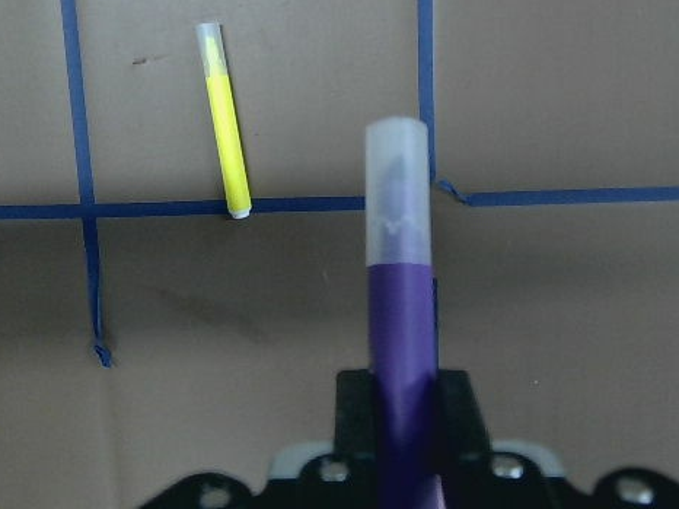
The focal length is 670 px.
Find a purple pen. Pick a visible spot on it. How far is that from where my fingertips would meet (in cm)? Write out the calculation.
Where the fingertips would meet: at (409, 404), depth ≈ 16.0 cm
Purple pen: at (404, 352), depth ≈ 15.4 cm
Ahead = object depth - fingertip depth = 15.4 - 16.0 = -0.6 cm
Right of the fingertips ≈ -0.2 cm
Down from the fingertips ≈ -1.4 cm
Distance = sqrt(ahead^2 + right^2 + down^2) = sqrt((-0.6)^2 + (-0.2)^2 + (-1.4)^2) = 1.5 cm
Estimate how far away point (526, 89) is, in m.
0.458
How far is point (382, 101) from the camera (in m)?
0.460
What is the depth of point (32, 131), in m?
0.465
